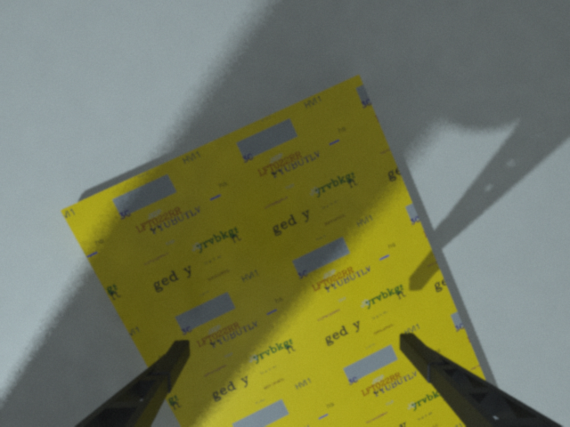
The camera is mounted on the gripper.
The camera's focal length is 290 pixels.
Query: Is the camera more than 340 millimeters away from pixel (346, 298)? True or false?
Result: False
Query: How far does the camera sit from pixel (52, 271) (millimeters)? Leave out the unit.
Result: 158
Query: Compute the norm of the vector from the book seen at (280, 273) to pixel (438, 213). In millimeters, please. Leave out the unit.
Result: 102
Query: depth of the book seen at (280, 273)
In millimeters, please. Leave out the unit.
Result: 157
